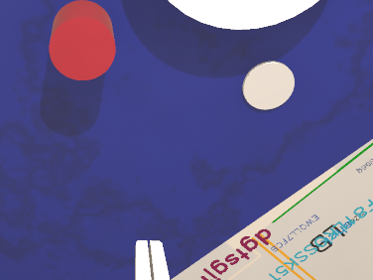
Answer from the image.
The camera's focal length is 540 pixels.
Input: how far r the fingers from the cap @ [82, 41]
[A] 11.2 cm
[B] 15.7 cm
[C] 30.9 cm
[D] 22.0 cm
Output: A
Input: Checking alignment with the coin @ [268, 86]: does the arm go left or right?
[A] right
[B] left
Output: A
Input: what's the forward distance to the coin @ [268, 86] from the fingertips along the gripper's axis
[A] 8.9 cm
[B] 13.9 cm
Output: B
